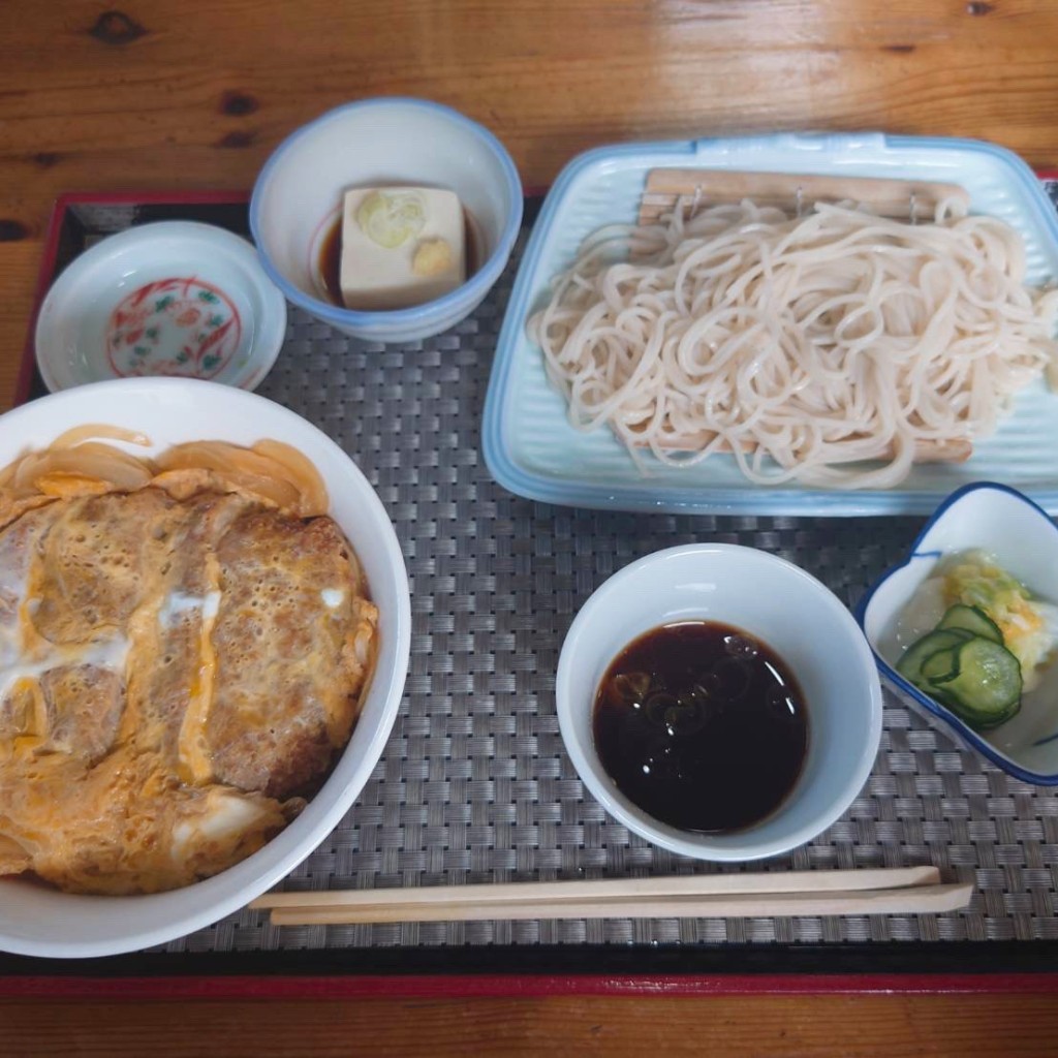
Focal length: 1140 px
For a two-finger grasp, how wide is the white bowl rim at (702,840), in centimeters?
8.6cm

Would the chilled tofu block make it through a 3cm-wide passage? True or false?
False

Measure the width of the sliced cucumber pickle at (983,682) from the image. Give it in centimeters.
2.5cm

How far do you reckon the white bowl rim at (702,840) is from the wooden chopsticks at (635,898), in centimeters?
4.9cm

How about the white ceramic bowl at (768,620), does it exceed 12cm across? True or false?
False

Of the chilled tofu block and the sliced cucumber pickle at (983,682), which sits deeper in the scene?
The chilled tofu block

